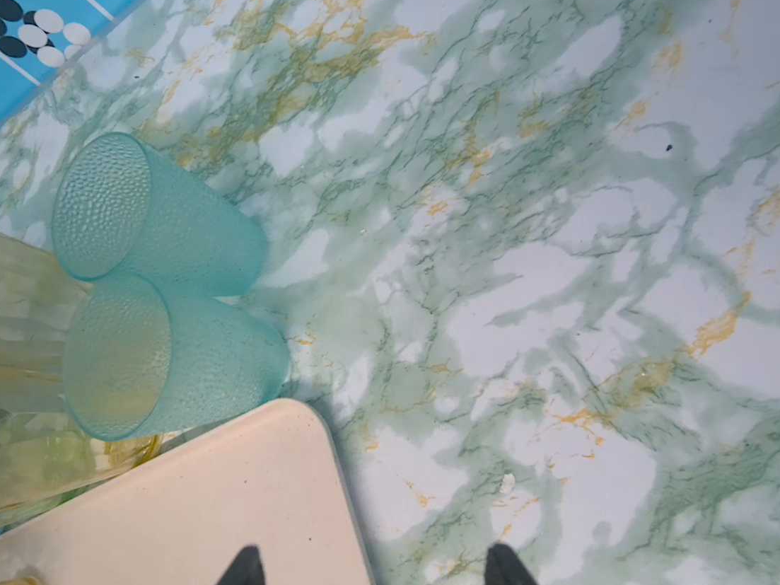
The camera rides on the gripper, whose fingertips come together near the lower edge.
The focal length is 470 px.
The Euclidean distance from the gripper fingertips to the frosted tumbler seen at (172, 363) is 0.16 meters.
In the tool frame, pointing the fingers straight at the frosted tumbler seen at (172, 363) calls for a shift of 0.09 meters left and 0.04 meters down.
